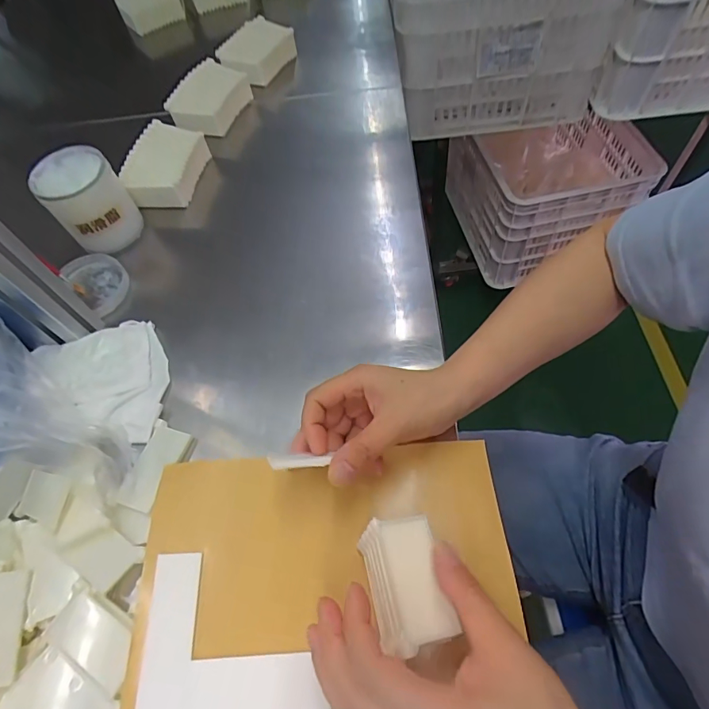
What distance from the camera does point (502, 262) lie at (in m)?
1.09

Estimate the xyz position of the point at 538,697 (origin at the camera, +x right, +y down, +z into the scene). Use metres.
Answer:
(0.094, 0.176, 0.229)

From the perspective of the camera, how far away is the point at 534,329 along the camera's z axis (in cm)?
38.1

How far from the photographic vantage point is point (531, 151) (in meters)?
1.05

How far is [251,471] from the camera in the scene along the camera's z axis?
38.5 cm

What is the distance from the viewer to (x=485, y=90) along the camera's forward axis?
2.444 feet

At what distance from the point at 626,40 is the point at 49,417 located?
905 mm

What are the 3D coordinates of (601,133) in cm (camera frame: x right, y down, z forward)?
(56.9, -50.8, 102.8)

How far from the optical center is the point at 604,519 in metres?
0.48

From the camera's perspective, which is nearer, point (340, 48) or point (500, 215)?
point (340, 48)

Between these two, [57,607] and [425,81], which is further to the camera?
[425,81]

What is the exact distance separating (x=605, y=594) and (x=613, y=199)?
806 millimetres

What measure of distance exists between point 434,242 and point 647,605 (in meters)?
1.28

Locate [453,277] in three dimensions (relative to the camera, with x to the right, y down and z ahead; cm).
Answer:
(27.6, -21.4, 125.0)

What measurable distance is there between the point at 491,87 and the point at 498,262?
0.44 m

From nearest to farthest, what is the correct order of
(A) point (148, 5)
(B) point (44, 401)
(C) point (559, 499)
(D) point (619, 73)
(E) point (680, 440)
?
(E) point (680, 440)
(B) point (44, 401)
(C) point (559, 499)
(D) point (619, 73)
(A) point (148, 5)

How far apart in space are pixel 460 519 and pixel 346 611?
5.84 inches

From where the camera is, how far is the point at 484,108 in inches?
30.74

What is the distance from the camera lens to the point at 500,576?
1.120 ft

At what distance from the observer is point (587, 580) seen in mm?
488

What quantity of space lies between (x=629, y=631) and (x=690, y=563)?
17.4 centimetres

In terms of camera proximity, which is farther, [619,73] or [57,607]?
[619,73]

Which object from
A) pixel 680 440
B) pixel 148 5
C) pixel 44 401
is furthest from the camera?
pixel 148 5
